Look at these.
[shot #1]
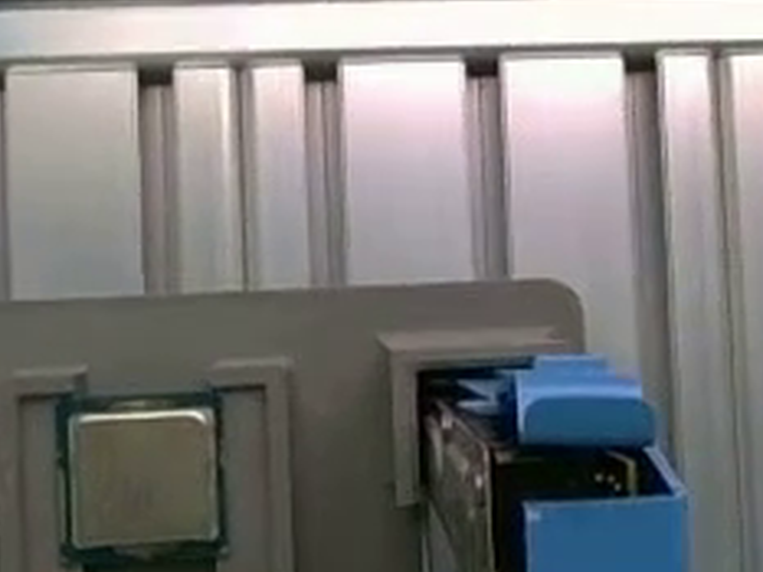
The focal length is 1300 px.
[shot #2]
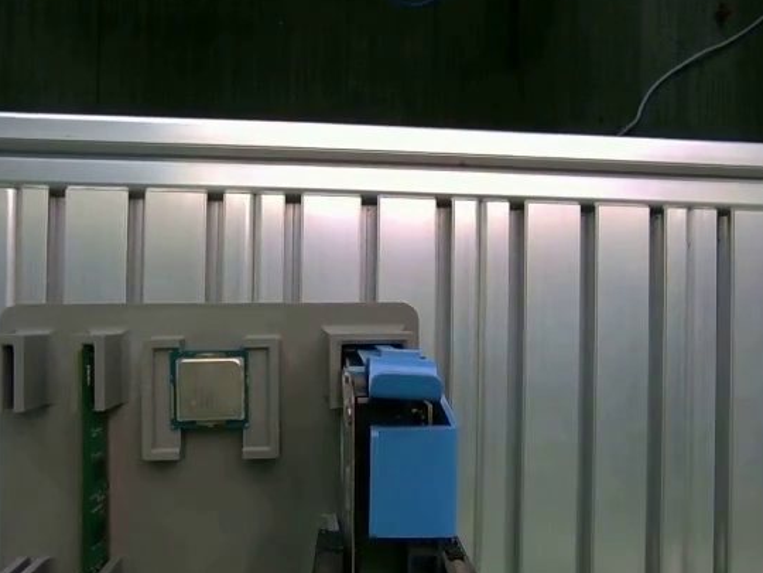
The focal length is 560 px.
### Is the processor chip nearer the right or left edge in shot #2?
Left.

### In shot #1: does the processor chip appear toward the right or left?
Left.

